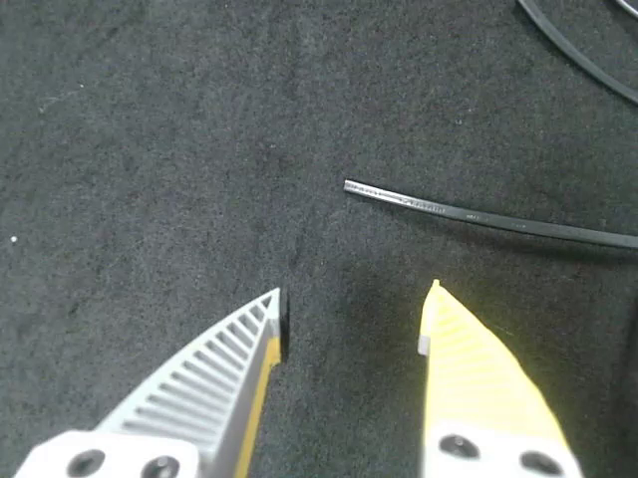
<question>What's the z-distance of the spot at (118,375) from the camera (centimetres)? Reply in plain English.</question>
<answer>From the lens, the spot at (118,375) is about 16.5 cm away.</answer>
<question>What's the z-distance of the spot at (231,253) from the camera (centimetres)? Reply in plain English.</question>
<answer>From the lens, the spot at (231,253) is about 16.9 cm away.</answer>
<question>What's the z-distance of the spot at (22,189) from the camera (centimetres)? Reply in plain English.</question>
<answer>From the lens, the spot at (22,189) is about 17.2 cm away.</answer>
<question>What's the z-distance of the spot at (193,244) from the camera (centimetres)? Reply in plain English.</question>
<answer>From the lens, the spot at (193,244) is about 17.0 cm away.</answer>
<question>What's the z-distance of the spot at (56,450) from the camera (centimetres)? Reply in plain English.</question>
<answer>From the lens, the spot at (56,450) is about 7.0 cm away.</answer>
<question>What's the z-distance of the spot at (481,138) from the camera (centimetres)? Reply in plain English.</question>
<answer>From the lens, the spot at (481,138) is about 17.5 cm away.</answer>
